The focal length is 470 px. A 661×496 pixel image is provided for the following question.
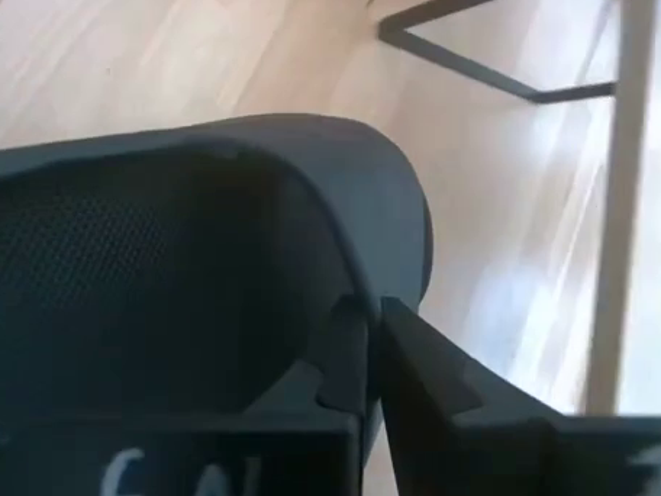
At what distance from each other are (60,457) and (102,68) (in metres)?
0.19

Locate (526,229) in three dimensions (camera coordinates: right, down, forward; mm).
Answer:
(160, -15, 385)

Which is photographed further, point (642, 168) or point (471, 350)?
point (471, 350)

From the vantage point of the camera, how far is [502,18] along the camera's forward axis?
33.6 centimetres

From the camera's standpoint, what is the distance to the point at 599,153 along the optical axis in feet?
1.47

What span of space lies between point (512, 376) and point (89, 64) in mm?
374

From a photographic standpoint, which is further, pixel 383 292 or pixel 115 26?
pixel 115 26

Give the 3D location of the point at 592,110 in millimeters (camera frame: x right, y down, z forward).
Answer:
(240, -126, 431)

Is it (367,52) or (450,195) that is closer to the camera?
(367,52)

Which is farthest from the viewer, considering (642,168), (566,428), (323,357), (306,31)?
(306,31)

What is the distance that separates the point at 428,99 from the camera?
11.77 inches

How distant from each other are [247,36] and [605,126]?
0.38m

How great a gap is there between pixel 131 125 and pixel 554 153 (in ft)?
1.12

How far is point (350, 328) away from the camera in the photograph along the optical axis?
0.283ft

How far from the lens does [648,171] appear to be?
18.5cm

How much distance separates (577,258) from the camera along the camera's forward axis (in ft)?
1.46

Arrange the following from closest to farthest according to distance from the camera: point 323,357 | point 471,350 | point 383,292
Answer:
point 323,357
point 383,292
point 471,350

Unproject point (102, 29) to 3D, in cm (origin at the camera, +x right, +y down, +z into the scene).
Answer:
(-8.9, -8.4, 18.2)

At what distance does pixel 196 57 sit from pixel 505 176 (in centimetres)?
24.6

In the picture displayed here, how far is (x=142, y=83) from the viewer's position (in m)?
0.19

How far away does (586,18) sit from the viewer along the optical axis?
407 mm

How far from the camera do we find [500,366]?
1.264 ft

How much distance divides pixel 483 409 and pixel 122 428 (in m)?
0.04
